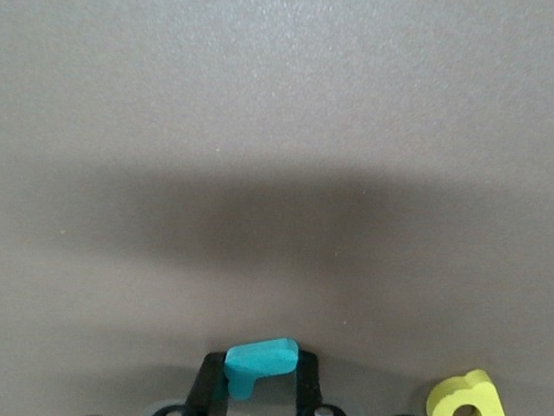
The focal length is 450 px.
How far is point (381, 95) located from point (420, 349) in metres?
0.087

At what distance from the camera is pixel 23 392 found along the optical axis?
15.9 centimetres

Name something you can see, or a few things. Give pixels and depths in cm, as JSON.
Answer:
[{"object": "teal letter", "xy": [260, 361], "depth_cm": 14.8}]

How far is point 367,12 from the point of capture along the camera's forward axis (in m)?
0.130

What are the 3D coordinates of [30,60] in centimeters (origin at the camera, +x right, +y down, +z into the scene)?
(-7.4, -4.4, 13.5)

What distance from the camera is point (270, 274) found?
148 millimetres

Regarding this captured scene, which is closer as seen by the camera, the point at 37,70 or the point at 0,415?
the point at 37,70

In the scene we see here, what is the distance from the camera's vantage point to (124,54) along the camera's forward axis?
0.134 meters

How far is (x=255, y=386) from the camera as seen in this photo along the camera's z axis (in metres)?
0.158

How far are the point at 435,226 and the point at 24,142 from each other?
0.436ft

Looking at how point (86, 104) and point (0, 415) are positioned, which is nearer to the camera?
point (86, 104)

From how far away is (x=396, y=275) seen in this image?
0.147 meters

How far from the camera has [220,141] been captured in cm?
13.9

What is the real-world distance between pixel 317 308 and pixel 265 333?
20 mm

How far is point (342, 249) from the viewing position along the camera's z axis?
0.477 feet

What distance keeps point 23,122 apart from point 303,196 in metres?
0.090

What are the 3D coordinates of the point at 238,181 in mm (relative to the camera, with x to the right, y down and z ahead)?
(-12, -8, 141)
